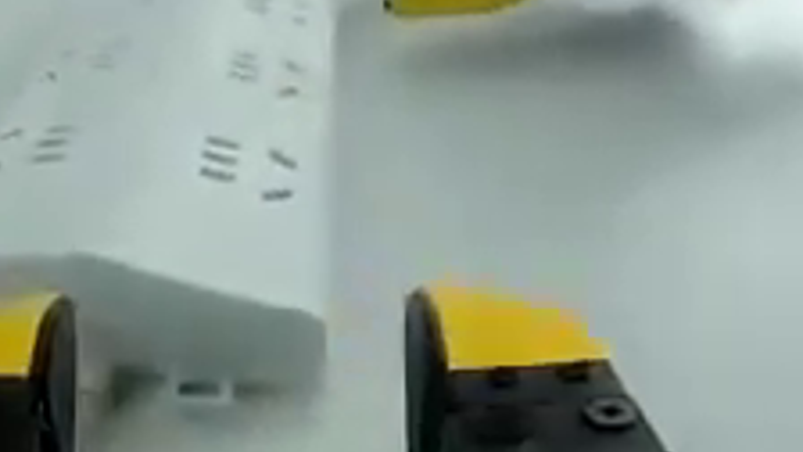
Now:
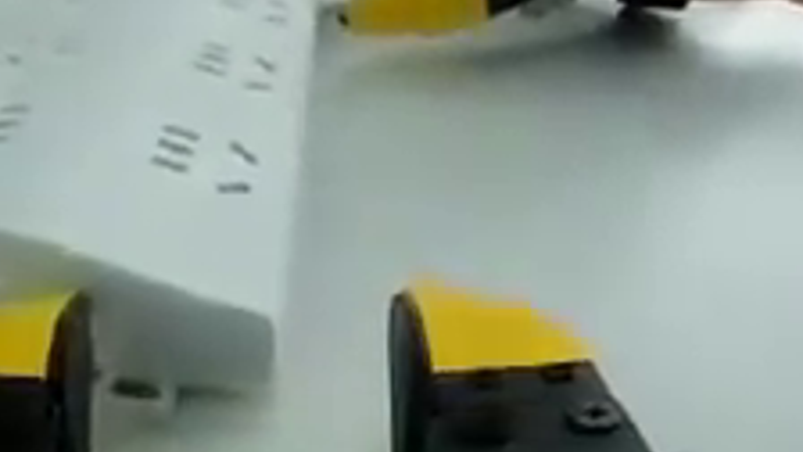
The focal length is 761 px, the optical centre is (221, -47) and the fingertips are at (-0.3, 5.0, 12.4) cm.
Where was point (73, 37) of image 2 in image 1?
[109, 51]
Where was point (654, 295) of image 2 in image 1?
[673, 285]
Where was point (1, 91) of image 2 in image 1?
[44, 110]
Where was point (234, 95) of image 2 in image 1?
[269, 101]
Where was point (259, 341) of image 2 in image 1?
[312, 341]
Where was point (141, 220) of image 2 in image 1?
[194, 232]
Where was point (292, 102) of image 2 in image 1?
[322, 105]
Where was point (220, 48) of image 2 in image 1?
[250, 55]
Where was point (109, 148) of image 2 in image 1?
[156, 162]
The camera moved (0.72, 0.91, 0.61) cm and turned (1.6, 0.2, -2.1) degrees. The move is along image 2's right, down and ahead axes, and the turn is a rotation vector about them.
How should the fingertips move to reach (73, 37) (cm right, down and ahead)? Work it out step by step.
In image 1: (109, 51)
Lens distortion: small
Corrected for the turn = (109, 51) rotated by (-1.6, -0.2, 2.1) degrees = (102, 68)
Disparity in y = 68 - 37 = 31 px
Pixels from centre = 68 - (-47) = 115 px
Depth = (focal length × move down - pixels from centre × move ahead) / disparity = (761 × 0.91 - 115 × 0.61) / 31 = (692.51 - 70.15) / 31 = 622.36 / 31 = 20.1 cm
Right of the camera = (x - centre x) × depth / focal length = (73 - 221) × 20.1 / 761 = -3.9 cm
Down from the camera = (y - centre y) × depth / focal length = (37 - (-47)) × 20.1 / 761 = 2.2 cm
Offset = (right, down, depth) - fingertips = (-3.9, 2.2, 20.1) - (-0.3, 5.0, 12.4) = (-3.6, -2.8, 7.7) cm
Between the fingers? no
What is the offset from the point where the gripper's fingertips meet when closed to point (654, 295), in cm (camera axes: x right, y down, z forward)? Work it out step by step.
In image 1: (673, 285)
Lens distortion: too large to triangulate
Depth ≈ 14.3 cm
Right of the camera ≈ 10.1 cm
Down from the camera ≈ 8.0 cm
Offset = (right, down, depth) - fingertips = (10.1, 8.0, 14.3) - (-0.3, 5.0, 12.4) = (10.4, 3.0, 1.9) cm
Between the fingers? no
